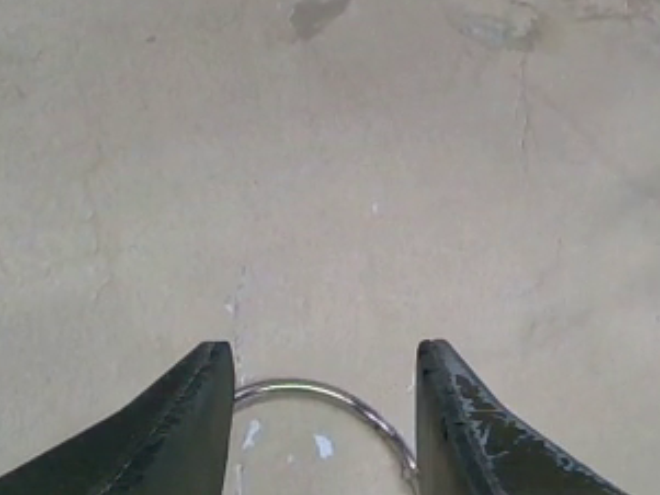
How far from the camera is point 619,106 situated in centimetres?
36.1

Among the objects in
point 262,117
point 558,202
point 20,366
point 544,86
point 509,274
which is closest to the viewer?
point 20,366

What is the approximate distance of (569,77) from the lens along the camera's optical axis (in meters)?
0.354

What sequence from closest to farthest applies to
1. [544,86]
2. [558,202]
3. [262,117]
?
1. [262,117]
2. [558,202]
3. [544,86]

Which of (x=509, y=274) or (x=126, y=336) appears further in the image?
(x=509, y=274)

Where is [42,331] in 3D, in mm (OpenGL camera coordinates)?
(-75, -22, -226)

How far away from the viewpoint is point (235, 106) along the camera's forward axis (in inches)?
10.89

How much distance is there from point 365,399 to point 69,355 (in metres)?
0.087

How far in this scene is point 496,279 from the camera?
0.976 ft

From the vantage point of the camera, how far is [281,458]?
241 millimetres

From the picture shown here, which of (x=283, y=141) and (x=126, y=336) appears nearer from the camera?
(x=126, y=336)

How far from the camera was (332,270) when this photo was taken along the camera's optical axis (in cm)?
27.0

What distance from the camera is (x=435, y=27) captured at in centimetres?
32.9

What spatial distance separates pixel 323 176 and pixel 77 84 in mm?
81

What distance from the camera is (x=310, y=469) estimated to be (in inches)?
9.59

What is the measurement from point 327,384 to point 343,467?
0.080ft

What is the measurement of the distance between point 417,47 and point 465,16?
0.106 ft

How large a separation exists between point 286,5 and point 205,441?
21.5cm

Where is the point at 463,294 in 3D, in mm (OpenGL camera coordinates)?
(46, -16, -289)

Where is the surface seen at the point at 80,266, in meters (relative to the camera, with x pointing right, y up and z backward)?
(-0.068, -0.005, -0.236)

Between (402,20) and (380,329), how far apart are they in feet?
0.410

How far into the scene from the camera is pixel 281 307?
258 mm

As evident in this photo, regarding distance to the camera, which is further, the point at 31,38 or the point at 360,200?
the point at 360,200
